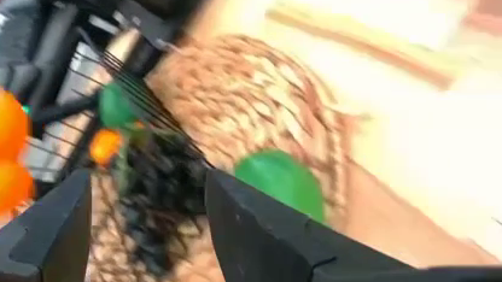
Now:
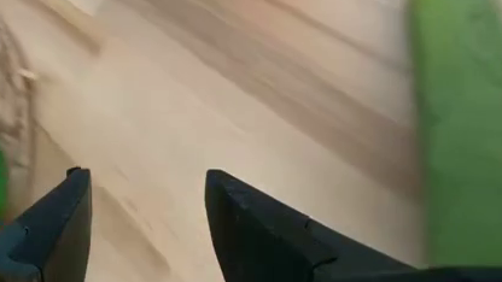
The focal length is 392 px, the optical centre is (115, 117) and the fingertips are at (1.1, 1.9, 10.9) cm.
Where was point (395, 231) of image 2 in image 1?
out of view
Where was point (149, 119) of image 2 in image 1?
out of view
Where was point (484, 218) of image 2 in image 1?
out of view
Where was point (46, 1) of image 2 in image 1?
[364, 39]
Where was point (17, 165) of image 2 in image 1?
[330, 203]
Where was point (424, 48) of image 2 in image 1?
out of view
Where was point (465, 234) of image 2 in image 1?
out of view
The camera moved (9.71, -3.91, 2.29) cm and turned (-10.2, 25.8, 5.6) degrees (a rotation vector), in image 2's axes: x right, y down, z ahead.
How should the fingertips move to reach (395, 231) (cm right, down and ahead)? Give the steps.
In image 1: out of view, so can't triangulate
Estimated depth ≈ 17.9 cm
Right of the camera = (x - centre x) * depth / focal length = (395 - 115) * 17.9 / 392 = 12.8 cm
Down from the camera = (y - centre y) * depth / focal length = (231 - 117) * 17.9 / 392 = 5.2 cm
Offset = (right, down, depth) - fingertips = (12.8, 5.2, 17.9) - (1.1, 1.9, 10.9) = (11.7, 3.3, 7.0) cm
Between the fingers? no
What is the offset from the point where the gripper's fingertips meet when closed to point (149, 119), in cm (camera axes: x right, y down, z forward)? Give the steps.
In image 1: out of view, so can't triangulate
Estimated depth ≈ 26.0 cm
Right of the camera = (x - centre x) * depth / focal length = (149 - 115) * 26.0 / 392 = 2.3 cm
Down from the camera = (y - centre y) * depth / focal length = (119 - 117) * 26.0 / 392 = 0.1 cm
Offset = (right, down, depth) - fingertips = (2.3, 0.1, 26.0) - (1.1, 1.9, 10.9) = (1.2, -1.8, 15.1) cm
Between the fingers? no
